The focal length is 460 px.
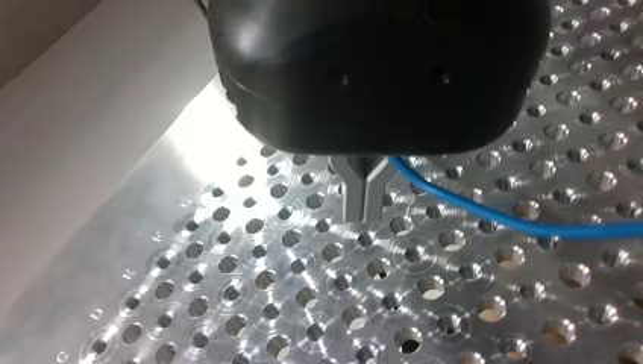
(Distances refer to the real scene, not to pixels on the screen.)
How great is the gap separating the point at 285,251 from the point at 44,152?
19.4cm

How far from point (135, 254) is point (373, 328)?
0.386 feet

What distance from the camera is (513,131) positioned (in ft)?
0.624

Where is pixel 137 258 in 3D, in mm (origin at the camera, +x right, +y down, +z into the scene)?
(-85, 28, 209)

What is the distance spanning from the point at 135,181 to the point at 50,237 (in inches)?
1.96

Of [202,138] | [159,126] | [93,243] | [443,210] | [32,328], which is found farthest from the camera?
[159,126]

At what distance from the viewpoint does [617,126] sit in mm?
178

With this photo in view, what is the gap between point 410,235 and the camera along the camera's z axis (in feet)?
0.575

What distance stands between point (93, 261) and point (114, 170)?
61mm

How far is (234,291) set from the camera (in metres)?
0.182

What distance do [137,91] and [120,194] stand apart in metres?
0.093

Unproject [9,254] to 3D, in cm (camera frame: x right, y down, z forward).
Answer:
(-16.3, 3.0, 23.7)

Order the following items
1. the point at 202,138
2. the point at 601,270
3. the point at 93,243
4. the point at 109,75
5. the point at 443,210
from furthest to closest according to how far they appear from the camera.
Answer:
the point at 109,75, the point at 202,138, the point at 93,243, the point at 443,210, the point at 601,270

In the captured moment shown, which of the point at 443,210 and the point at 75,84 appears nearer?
the point at 443,210

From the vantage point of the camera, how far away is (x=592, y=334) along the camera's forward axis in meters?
0.137

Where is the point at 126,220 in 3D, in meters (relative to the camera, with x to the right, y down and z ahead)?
(-0.098, 0.012, 0.227)

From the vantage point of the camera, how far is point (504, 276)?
155 mm

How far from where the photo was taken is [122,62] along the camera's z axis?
335 millimetres

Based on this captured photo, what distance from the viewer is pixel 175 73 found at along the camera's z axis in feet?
0.994

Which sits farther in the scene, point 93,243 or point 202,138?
point 202,138

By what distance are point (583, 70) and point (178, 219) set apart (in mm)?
193

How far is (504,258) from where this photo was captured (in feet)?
0.525

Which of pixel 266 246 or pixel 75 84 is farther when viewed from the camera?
pixel 75 84
